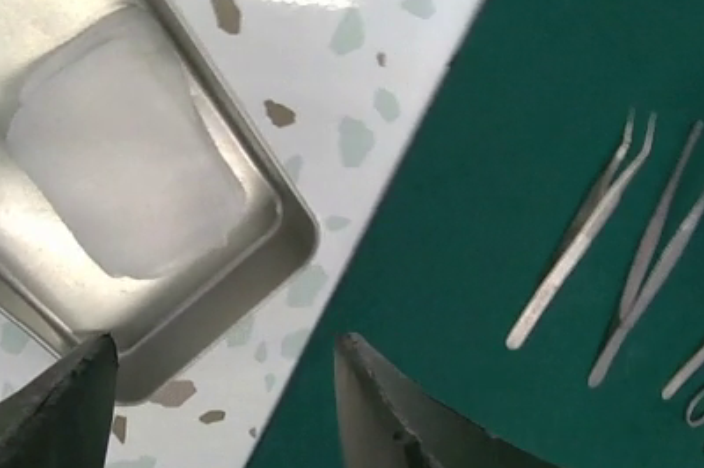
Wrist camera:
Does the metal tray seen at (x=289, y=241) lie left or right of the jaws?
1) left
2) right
2) right
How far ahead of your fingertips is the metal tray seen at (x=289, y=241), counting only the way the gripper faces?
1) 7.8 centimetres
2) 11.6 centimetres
1) 7.8 centimetres
